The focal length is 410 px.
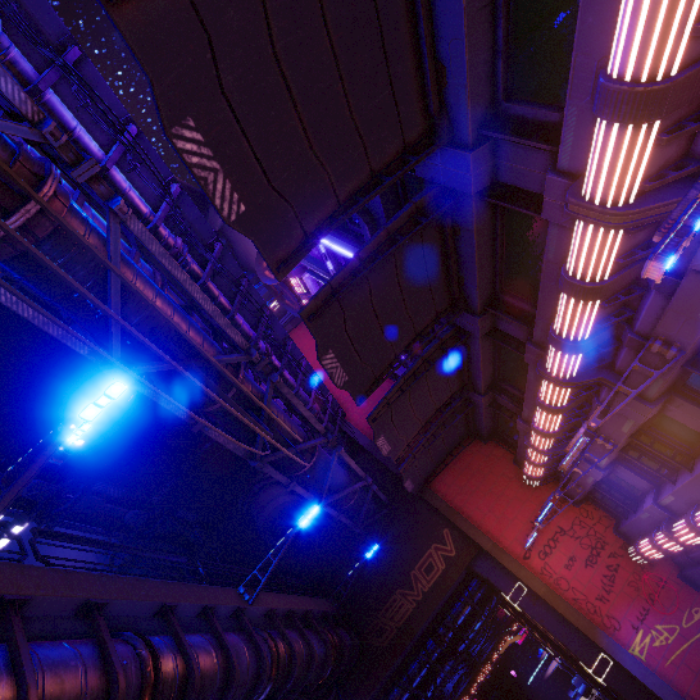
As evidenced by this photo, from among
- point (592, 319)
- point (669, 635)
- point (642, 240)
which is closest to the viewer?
point (642, 240)

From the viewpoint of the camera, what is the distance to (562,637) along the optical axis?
1609 centimetres

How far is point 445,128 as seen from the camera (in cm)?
754

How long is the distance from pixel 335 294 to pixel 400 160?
2.73 meters

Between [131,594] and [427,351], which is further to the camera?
[427,351]

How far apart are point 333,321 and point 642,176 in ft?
18.6

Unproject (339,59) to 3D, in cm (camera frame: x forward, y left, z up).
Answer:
(608, 13, 411)

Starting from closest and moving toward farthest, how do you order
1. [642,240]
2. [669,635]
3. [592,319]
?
1. [642,240]
2. [592,319]
3. [669,635]

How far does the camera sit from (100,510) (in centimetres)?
1803

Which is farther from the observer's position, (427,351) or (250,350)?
(427,351)

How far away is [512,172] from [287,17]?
183 inches

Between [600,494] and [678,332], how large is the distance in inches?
438

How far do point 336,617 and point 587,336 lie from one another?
16.4 meters

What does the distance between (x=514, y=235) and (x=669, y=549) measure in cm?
1146

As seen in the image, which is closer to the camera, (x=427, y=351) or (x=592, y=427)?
(x=592, y=427)

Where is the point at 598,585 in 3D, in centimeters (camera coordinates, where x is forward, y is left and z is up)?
(1507, -976, -924)

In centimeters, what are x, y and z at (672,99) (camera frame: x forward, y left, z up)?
(458, -365, 283)

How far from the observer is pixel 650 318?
7.67 meters

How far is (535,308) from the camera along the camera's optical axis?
34.4 feet

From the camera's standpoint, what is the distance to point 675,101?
462 cm

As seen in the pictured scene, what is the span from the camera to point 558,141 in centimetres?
690

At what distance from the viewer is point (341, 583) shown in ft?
60.6

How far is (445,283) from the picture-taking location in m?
11.0
